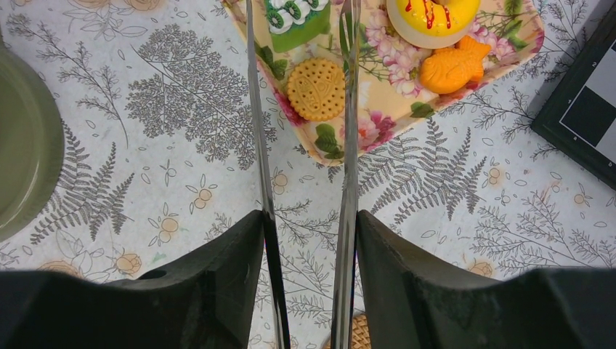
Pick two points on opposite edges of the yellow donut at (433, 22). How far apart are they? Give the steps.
Actual span ≈ 5.7 cm
Edge pixels: (392, 24), (471, 24)
Apparent span = 471 - 392 = 79 px
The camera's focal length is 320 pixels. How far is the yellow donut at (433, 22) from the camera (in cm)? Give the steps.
Distance from the camera = focal length · actual span / apparent span = 320 · 5.7 / 79 = 23.1 cm
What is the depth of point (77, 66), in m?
0.242
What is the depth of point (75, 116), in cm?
24.2
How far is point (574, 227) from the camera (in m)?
0.265
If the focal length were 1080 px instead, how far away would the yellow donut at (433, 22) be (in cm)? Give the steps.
Distance from the camera = focal length · actual span / apparent span = 1080 · 5.7 / 79 = 77.9 cm
